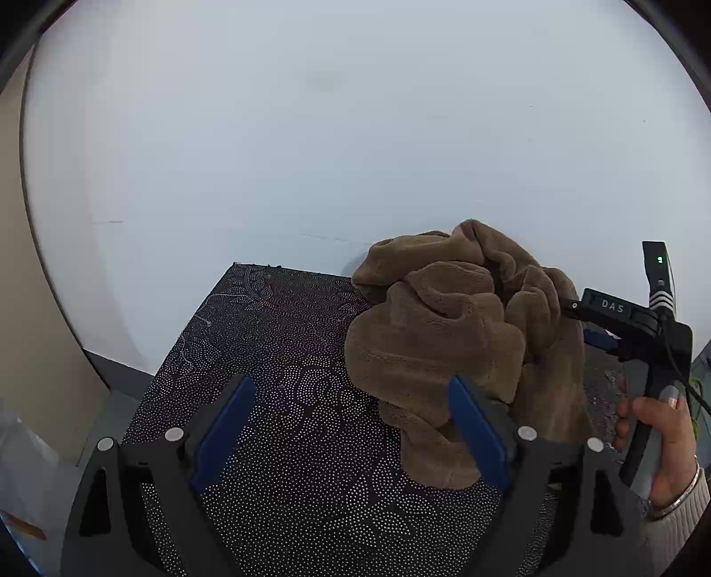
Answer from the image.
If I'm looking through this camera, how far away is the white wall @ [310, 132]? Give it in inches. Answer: Around 11.1 in
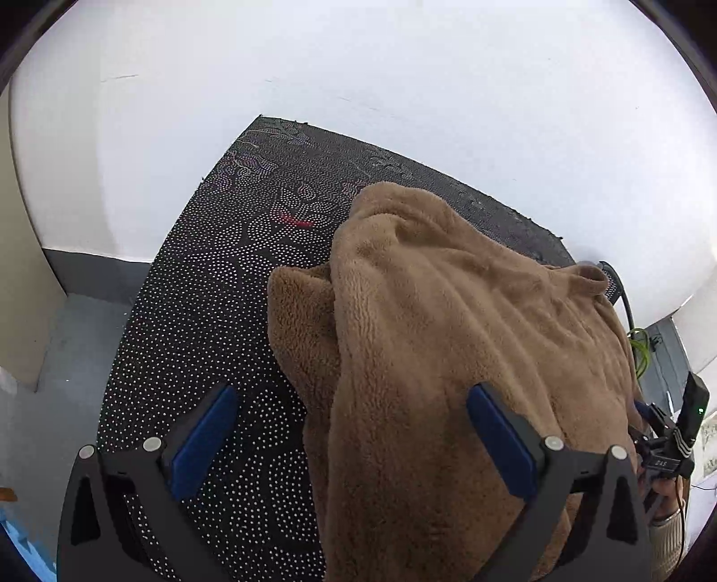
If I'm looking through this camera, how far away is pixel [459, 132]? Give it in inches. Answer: Around 15.2 in
